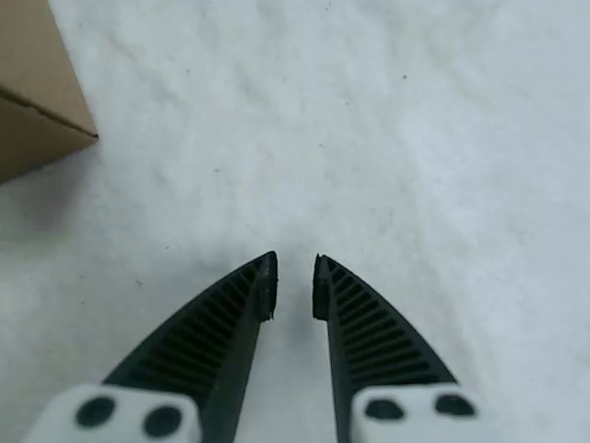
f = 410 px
Input: Range to the spot at column 64, row 167?
a: 337mm
b: 160mm
Output: b
Input: Next, the distance between the spot at column 64, row 167 and the spot at column 442, row 297.
a: 76mm
b: 149mm
c: 294mm
d: 39mm
Output: b
Input: Between the spot at column 25, row 384 and the spot at column 88, row 164, how far is it?
a: 46mm
b: 156mm
c: 287mm
d: 85mm
Output: d
Input: dist the spot at column 421, row 101 to the spot at column 107, row 282?
a: 81mm
b: 135mm
Output: b
Input: Guess how far the spot at column 421, row 101 is from the lens.
a: 88mm
b: 51mm
c: 154mm
Output: c
Input: From this vantage point, how far off is the spot at column 519, row 134?
a: 222mm
b: 151mm
c: 327mm
Output: b
Input: Depth reading at the spot at column 107, row 282?
a: 249mm
b: 156mm
Output: b
